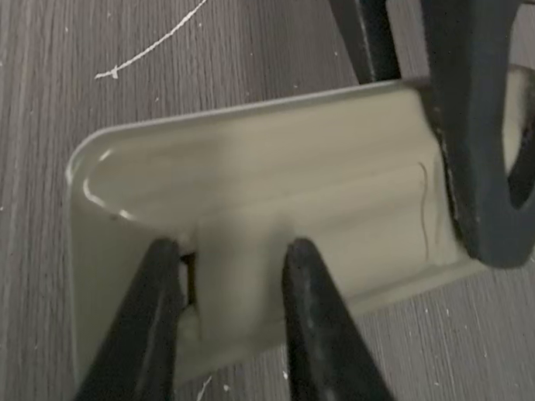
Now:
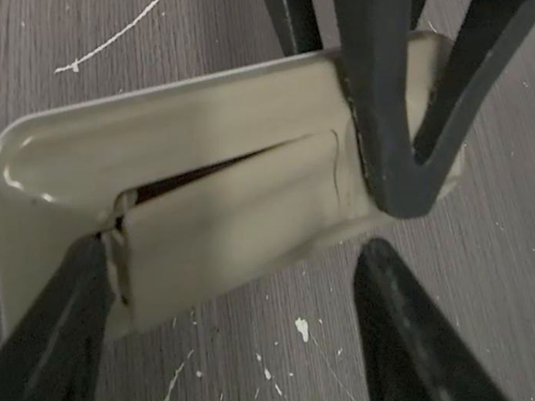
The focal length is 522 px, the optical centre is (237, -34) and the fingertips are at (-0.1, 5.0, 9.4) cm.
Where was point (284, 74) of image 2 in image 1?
[364, 101]
